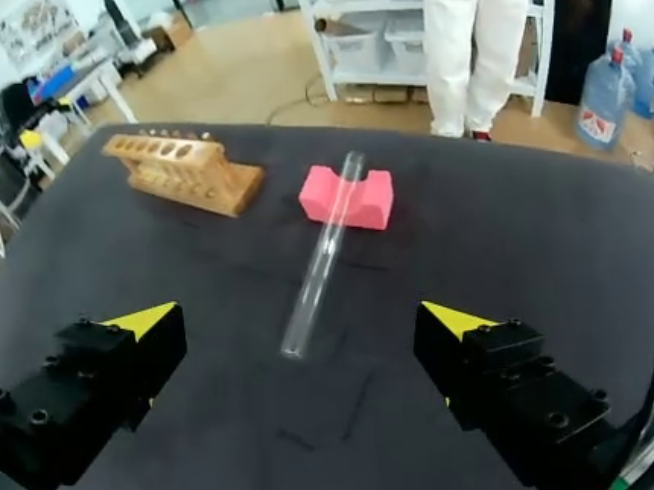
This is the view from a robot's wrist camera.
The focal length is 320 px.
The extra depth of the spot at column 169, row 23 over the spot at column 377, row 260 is 2625 millimeters.
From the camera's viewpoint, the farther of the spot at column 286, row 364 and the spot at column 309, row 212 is the spot at column 309, row 212.
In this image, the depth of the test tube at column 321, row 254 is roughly 307 millimeters.
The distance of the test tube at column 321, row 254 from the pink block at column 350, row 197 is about 62 millimeters.
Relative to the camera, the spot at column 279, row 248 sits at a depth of 321 millimeters.
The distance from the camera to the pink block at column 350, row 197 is 310 millimeters.
